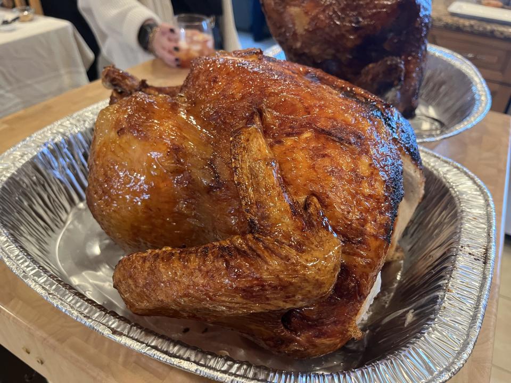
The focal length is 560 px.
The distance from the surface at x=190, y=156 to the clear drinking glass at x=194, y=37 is 497 millimeters.
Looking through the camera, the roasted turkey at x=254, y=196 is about 510 millimeters away.
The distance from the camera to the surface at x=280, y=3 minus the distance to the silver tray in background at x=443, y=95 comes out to -132 millimeters.
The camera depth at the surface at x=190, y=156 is 564 millimeters.
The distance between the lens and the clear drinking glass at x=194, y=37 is 997 millimeters.
